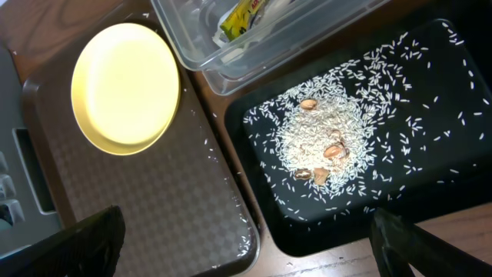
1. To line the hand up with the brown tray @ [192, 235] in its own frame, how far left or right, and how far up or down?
Move 7.2 centimeters to the left and 19.4 centimeters down.
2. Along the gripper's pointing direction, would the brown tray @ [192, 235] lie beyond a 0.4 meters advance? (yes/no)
no
